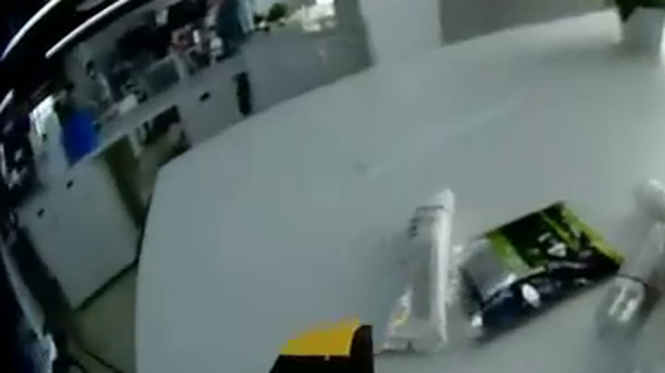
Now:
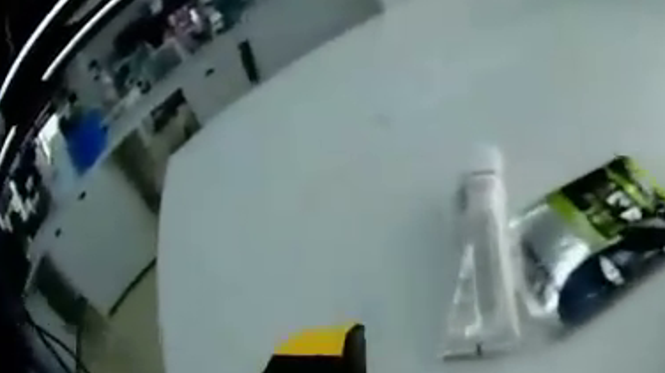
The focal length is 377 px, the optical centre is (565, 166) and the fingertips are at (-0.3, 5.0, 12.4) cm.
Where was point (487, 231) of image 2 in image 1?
[430, 254]
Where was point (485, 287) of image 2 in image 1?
[422, 298]
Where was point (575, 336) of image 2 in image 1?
[494, 345]
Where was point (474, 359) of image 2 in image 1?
[405, 355]
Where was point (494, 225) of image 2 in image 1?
[437, 250]
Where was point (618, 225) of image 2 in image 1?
[543, 258]
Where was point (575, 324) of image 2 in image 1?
[496, 335]
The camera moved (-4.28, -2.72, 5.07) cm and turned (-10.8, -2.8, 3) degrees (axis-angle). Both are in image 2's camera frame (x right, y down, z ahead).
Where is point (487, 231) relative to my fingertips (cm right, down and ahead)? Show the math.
Same point in image 1: (430, 254)
Lens distortion: too large to triangulate
Estimated depth ≈ 28.1 cm
Right of the camera ≈ -5.9 cm
Down from the camera ≈ 5.0 cm
From the fingertips = (right, down, depth) - fingertips = (-5.9, 5.0, 28.1) - (-0.3, 5.0, 12.4) = (-5.6, 0.0, 15.7) cm
Between the fingers? no
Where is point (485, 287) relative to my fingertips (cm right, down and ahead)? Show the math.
Same point in image 1: (422, 298)
Lens distortion: too large to triangulate
Estimated depth ≈ 25.1 cm
Right of the camera ≈ -5.6 cm
Down from the camera ≈ 8.5 cm
From the fingertips = (right, down, depth) - fingertips = (-5.6, 8.5, 25.1) - (-0.3, 5.0, 12.4) = (-5.3, 3.5, 12.7) cm
Between the fingers? no
